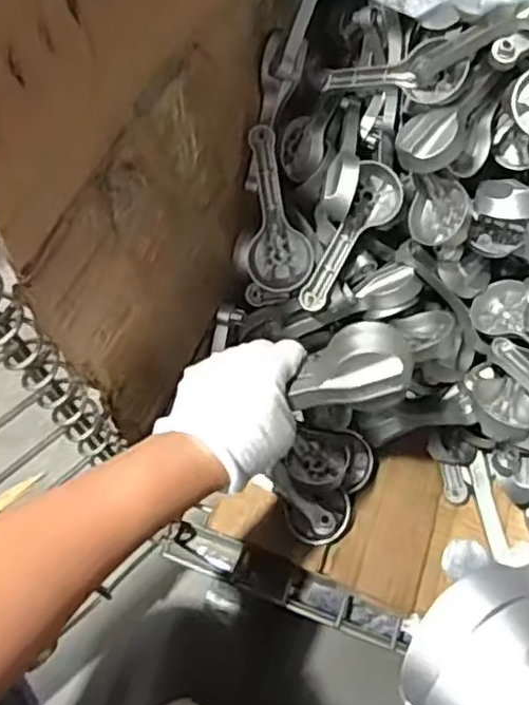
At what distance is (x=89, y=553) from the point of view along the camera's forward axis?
374 millimetres

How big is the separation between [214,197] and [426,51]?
20.8cm

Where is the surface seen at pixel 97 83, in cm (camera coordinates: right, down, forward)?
(-9.1, -14.7, 36.9)

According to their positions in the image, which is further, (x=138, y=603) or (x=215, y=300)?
(x=138, y=603)

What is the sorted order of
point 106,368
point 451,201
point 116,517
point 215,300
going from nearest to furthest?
point 116,517
point 106,368
point 451,201
point 215,300

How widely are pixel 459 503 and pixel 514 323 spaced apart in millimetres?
184

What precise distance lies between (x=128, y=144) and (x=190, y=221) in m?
0.111

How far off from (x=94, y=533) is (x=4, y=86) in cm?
22.0

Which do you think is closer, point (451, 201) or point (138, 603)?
point (451, 201)

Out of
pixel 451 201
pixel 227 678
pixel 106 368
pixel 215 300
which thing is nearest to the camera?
pixel 106 368

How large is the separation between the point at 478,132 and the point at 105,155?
0.316m

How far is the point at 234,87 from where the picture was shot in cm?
51.9

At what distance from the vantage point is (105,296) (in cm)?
45.1

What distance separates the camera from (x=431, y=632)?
0.243 m

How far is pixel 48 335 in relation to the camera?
415 millimetres

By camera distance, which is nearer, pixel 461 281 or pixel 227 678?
pixel 461 281

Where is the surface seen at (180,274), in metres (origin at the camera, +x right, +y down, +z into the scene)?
(-0.064, -0.063, 0.539)

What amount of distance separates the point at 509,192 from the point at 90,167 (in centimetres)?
31.4

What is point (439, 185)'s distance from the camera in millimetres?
557

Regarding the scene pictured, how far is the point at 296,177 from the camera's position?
0.609m

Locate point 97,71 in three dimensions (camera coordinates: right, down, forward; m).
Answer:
(-0.090, -0.152, 0.364)

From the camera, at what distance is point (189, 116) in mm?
472

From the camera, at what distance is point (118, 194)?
1.397 ft
